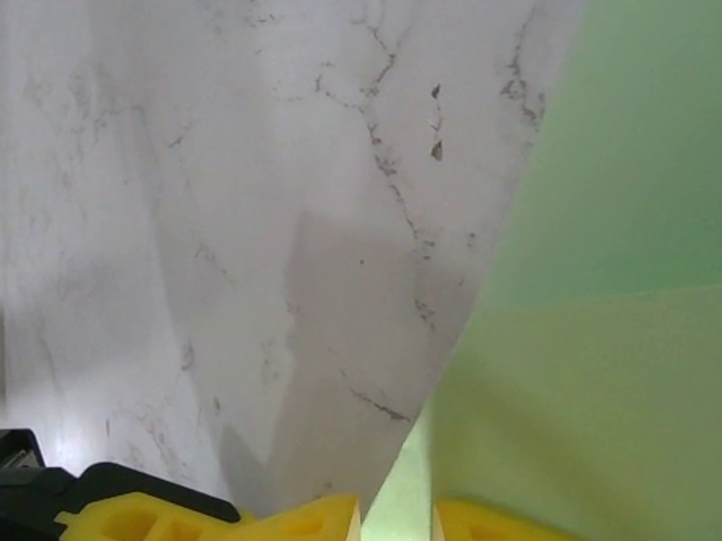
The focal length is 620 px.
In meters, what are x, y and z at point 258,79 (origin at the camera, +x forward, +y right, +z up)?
(0.158, -0.026, 0.048)

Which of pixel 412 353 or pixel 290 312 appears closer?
pixel 412 353

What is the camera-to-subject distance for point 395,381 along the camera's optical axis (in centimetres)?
11.7

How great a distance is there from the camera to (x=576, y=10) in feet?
0.27

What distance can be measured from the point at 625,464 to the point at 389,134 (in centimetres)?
7.0

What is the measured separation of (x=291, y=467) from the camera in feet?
0.49

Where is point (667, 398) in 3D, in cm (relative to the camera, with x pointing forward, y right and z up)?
(7.1, 3.6, -1.5)

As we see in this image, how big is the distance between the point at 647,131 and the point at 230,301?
12.8cm

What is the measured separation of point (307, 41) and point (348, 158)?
0.03 meters

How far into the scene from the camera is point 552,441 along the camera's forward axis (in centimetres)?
8.1

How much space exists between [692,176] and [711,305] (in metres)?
0.01

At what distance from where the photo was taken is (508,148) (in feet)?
0.30

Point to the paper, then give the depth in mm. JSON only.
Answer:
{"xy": [708, 222], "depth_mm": 68}

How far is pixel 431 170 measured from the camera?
0.11m

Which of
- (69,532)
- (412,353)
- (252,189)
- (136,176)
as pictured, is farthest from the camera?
(136,176)

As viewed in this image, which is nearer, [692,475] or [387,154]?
[692,475]

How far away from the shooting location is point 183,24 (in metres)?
0.20

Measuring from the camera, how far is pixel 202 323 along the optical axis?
0.639 feet
